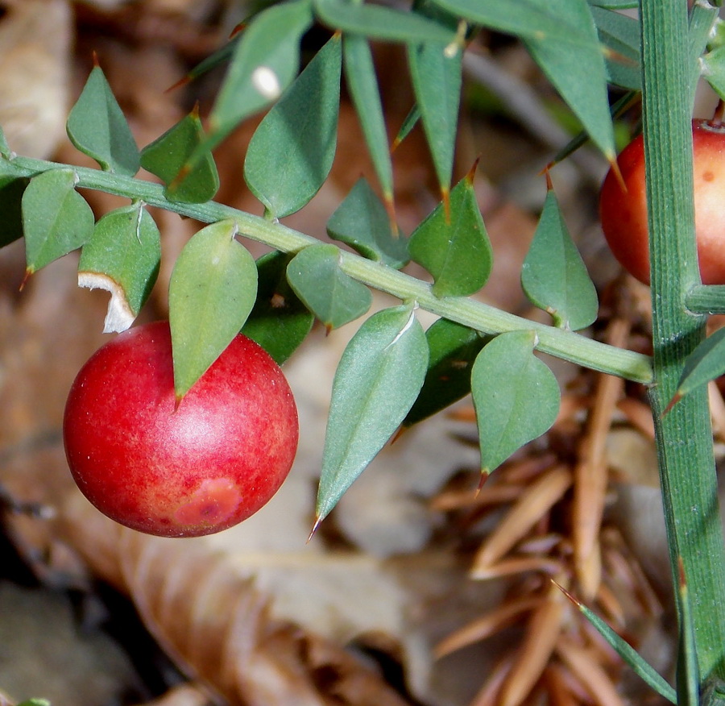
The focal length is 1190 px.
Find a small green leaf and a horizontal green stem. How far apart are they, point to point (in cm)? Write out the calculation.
Small green leaf: at (370, 397), depth ≈ 6.0 cm
Horizontal green stem: at (362, 273), depth ≈ 6.2 cm
Difference across the image ≈ 0.6 cm
Depth difference = 6.2 − 6.0 = 0.2 cm
Straight-line distance = √(difference across the image² + depth difference²) = √(0.6² + 0.2²) = 0.6 cm
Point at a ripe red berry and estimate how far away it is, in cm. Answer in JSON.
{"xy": [180, 441], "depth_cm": 5.8}
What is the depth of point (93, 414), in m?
0.060
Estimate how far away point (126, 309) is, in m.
0.061
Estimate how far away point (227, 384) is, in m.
0.060
